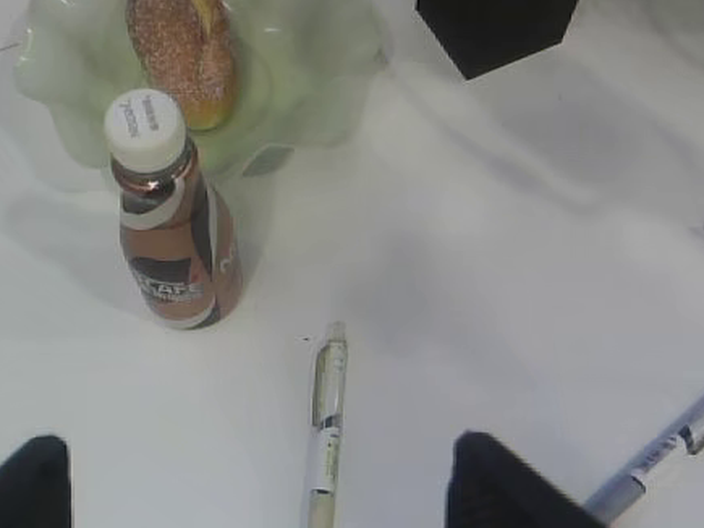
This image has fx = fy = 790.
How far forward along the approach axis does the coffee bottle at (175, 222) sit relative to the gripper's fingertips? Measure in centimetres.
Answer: 24 centimetres
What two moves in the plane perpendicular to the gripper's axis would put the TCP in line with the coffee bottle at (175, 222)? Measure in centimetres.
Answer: Left by 3 centimetres, then down by 3 centimetres
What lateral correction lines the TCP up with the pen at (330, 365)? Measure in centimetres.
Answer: Right by 4 centimetres
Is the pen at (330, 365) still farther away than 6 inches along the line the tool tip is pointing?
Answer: Yep
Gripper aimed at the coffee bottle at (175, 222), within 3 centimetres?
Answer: Nope
